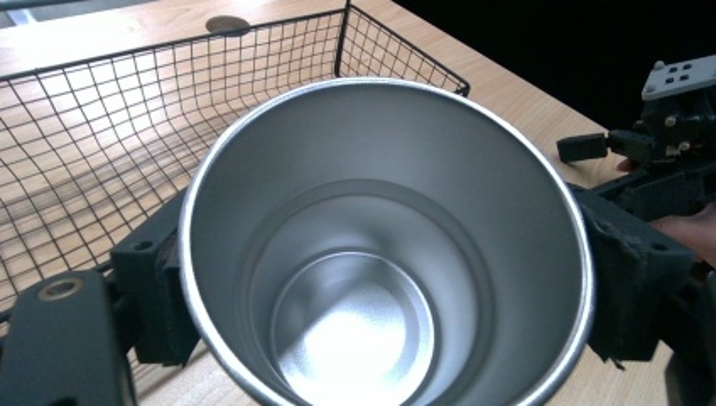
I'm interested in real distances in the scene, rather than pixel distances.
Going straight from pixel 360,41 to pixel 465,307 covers 41.4 cm.
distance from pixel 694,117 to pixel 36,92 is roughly 48.9 cm
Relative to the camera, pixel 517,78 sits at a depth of 46.4 cm.
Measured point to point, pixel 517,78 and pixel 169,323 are 49.5 cm apart.
